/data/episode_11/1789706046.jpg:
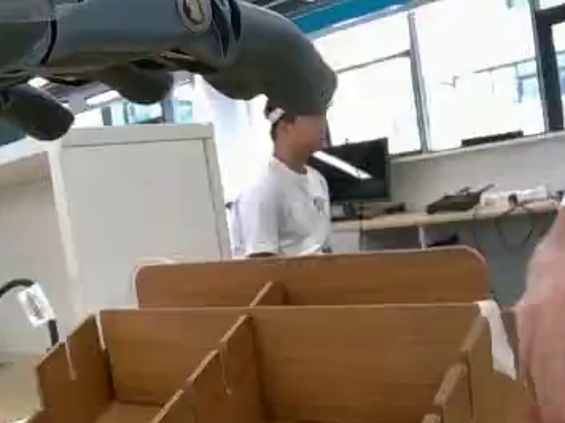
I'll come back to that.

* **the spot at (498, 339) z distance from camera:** 9.7 inches
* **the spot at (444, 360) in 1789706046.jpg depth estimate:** 10.0 inches
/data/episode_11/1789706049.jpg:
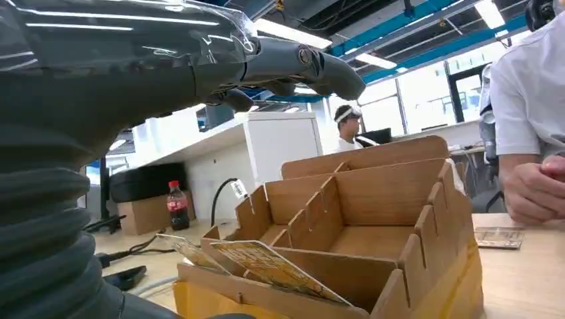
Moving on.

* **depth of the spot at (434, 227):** 6.3 inches
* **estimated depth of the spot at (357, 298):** 6.0 inches
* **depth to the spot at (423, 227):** 5.8 inches
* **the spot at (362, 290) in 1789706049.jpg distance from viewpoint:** 5.9 inches
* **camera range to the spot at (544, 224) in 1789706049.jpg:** 13.7 inches
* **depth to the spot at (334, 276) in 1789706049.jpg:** 6.4 inches
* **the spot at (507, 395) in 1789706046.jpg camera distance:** 9.9 inches
